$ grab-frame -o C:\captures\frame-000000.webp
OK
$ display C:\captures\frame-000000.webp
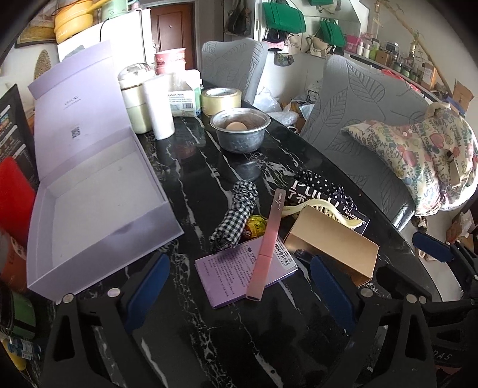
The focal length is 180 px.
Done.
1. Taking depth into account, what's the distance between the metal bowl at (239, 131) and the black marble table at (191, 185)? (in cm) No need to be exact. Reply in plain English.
Straight-line distance, the metal bowl at (239, 131) to the black marble table at (191, 185): 10 cm.
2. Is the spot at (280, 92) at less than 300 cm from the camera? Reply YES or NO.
YES
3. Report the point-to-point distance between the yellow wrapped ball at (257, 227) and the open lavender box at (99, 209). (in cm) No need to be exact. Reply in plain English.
Going straight from the yellow wrapped ball at (257, 227) to the open lavender box at (99, 209) covers 23 cm.
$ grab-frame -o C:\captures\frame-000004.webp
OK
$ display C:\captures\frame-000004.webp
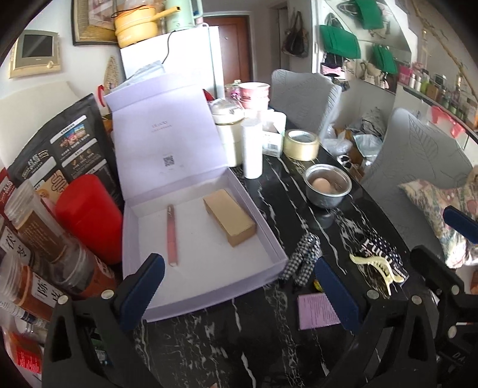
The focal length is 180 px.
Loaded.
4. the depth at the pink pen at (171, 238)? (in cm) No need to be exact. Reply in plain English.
Relative to the camera, the pink pen at (171, 238) sits at a depth of 30 cm.
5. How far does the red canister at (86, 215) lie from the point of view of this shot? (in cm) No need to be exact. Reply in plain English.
The distance between the camera and the red canister at (86, 215) comes out to 20 cm.
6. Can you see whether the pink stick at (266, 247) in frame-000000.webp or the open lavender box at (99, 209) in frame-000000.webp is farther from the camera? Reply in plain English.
Of the pink stick at (266, 247) in frame-000000.webp and the open lavender box at (99, 209) in frame-000000.webp, the one sitting further away is the open lavender box.
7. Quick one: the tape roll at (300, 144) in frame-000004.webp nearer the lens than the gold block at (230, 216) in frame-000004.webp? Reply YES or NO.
NO
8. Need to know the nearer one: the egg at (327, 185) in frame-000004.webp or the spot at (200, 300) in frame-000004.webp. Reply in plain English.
Comparing the egg at (327, 185) in frame-000004.webp and the spot at (200, 300) in frame-000004.webp, the smaller distance from the camera belongs to the spot at (200, 300) in frame-000004.webp.
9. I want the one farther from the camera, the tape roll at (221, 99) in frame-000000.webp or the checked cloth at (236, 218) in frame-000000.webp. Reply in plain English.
Of the pair the tape roll at (221, 99) in frame-000000.webp and the checked cloth at (236, 218) in frame-000000.webp, the one farther out is the tape roll.
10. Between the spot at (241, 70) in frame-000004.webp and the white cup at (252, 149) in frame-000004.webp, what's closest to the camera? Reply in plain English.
Measured from the camera, the closer of the spot at (241, 70) in frame-000004.webp and the white cup at (252, 149) in frame-000004.webp is the white cup at (252, 149) in frame-000004.webp.
